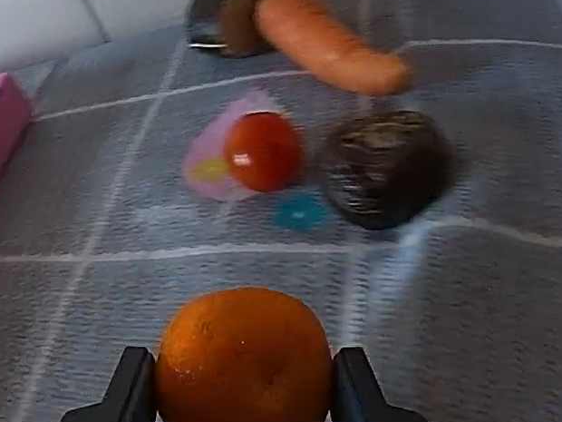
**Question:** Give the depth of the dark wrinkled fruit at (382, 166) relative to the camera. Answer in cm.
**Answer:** 16.3 cm

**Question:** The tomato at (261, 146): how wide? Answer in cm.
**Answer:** 2.7 cm

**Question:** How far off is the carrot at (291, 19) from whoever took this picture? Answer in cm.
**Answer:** 24.0 cm

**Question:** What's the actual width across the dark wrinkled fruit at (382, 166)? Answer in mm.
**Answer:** 41 mm

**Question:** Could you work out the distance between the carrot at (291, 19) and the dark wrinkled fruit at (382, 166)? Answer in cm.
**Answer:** 10.8 cm

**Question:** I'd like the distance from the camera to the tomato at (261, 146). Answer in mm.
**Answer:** 191 mm

